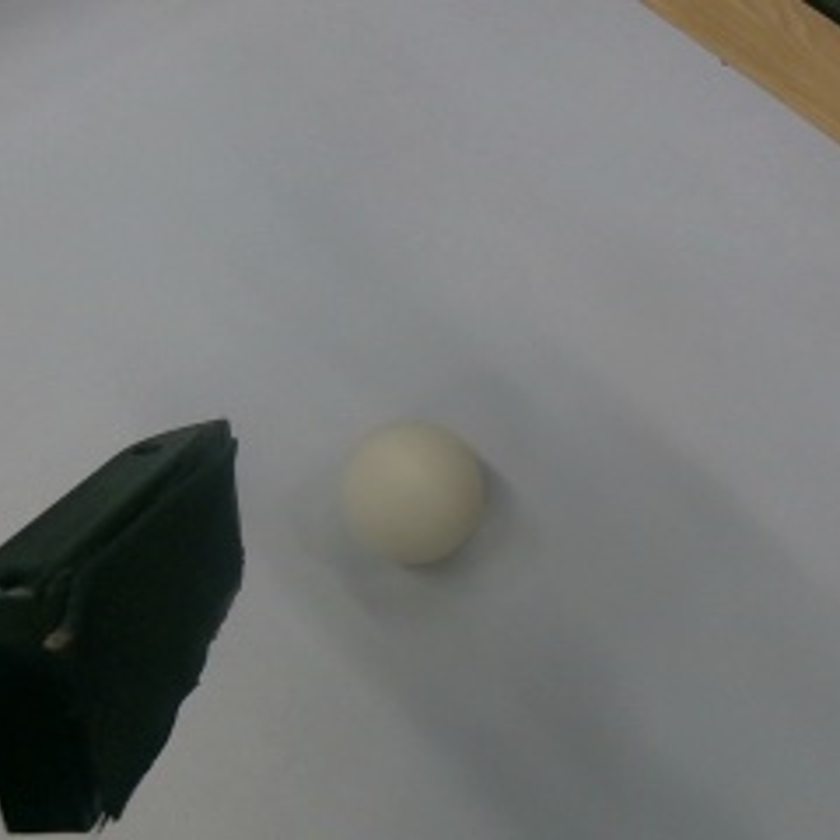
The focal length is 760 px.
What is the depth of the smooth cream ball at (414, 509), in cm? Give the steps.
Physical size ≈ 3.7 cm
Edge pixels: (414, 421), (414, 561)
Size in the image = 561 - 421 = 140 px
Depth = focal length * physical size / size in the image = 760 * 3.7 / 140 = 20.1 cm
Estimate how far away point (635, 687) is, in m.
0.218
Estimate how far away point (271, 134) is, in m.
0.286
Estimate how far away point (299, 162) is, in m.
0.282
